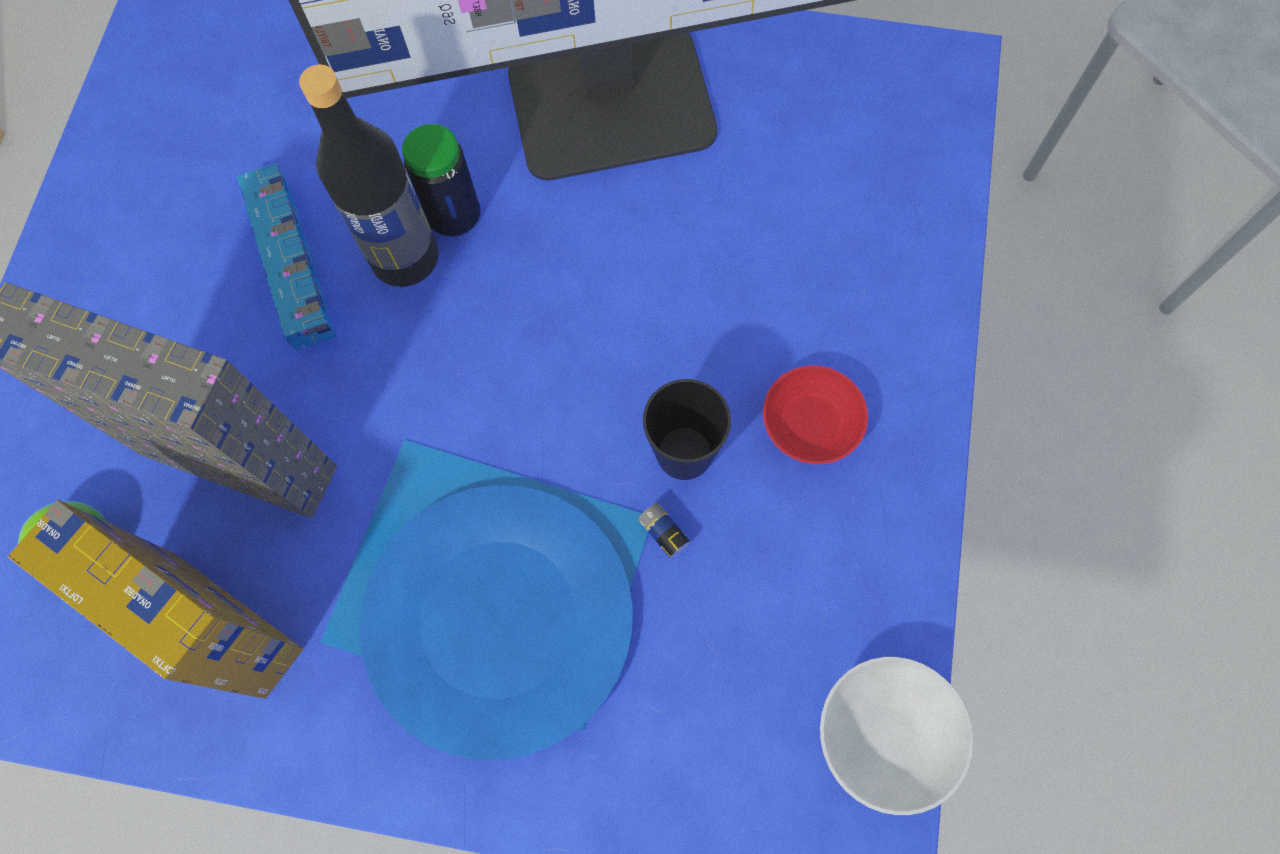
Could you work out the distance between the box near (286, 257) and the cup near (686, 426)?
a. 45.9 cm
b. 22.2 cm
a

If I'm looking through this camera, how far away is the box near (286, 257)?
a. 109.1 cm
b. 58.4 cm
a

Of the cup near (686, 426) and the spot at pixel (196, 410), which lies nearer to the camera?
a. the cup near (686, 426)
b. the spot at pixel (196, 410)
b

Tell me the distance from the viewpoint to the bowl near (815, 414).
a. 105.8 cm
b. 165.0 cm
a

Please tell me whether the monitor near (555, 93) or the spot at pixel (144, 441) is farther from the camera.
a. the monitor near (555, 93)
b. the spot at pixel (144, 441)
a

